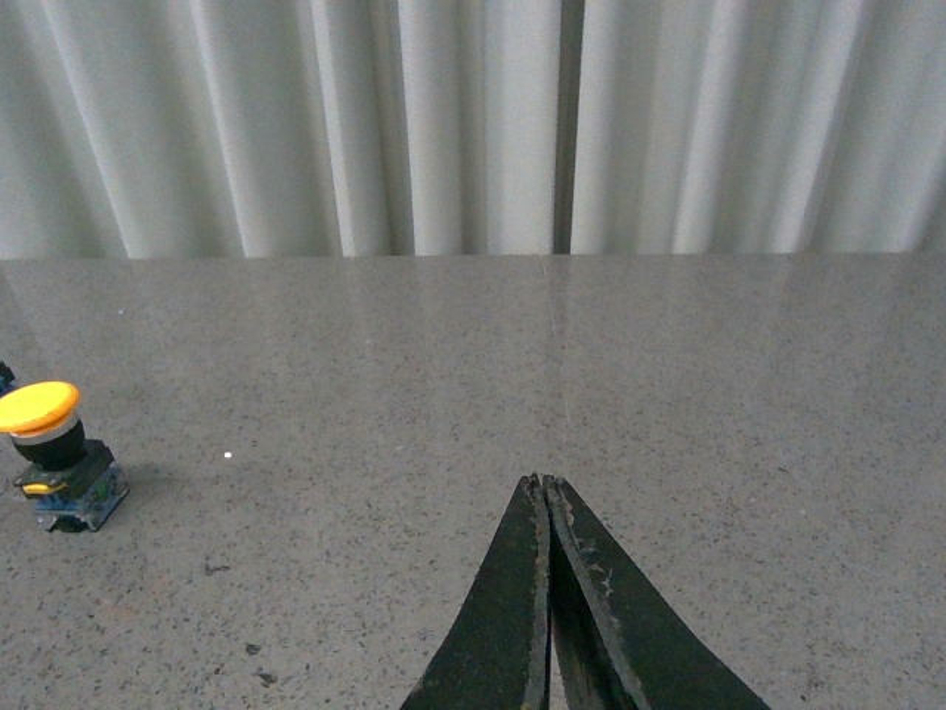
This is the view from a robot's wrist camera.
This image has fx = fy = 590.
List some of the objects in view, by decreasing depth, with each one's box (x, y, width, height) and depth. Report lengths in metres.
1. white curtain: [0, 0, 946, 257], 0.624 m
2. yellow and black button: [0, 382, 84, 88], 0.281 m

